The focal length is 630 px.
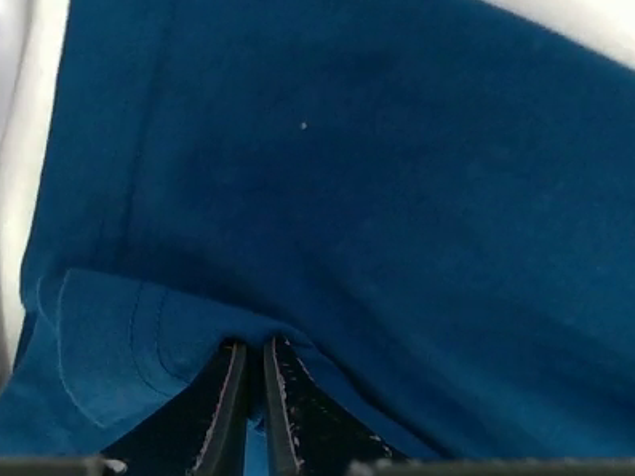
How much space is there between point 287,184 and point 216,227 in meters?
0.021

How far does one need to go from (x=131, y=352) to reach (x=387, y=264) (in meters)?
0.068

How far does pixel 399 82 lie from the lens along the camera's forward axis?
0.490 feet

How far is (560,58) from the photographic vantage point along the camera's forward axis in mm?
143

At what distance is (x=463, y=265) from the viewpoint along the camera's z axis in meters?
0.154

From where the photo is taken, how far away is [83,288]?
0.160 meters

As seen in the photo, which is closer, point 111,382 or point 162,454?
point 162,454

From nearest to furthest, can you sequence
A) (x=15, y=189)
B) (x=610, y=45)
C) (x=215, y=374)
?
(x=215, y=374) → (x=610, y=45) → (x=15, y=189)

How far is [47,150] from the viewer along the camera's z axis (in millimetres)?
168

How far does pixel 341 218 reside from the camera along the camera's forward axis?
0.158 m

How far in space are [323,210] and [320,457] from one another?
0.294 feet

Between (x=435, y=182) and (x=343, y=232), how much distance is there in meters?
0.025

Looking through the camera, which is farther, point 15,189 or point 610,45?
point 15,189

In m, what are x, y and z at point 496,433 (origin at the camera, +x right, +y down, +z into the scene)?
(0.044, 0.049, 0.157)

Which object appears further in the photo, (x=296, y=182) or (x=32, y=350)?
(x=32, y=350)

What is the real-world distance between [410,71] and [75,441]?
0.141m

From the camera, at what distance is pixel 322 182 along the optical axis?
158mm

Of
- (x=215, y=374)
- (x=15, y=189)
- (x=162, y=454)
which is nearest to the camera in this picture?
(x=162, y=454)

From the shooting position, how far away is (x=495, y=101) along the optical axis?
0.482 ft

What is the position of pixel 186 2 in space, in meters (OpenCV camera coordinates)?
(-0.031, -0.056, 0.150)

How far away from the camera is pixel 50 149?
0.547 ft

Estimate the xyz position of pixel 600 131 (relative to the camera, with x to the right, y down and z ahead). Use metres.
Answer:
(0.062, -0.023, 0.145)

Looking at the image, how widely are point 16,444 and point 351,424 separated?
142mm
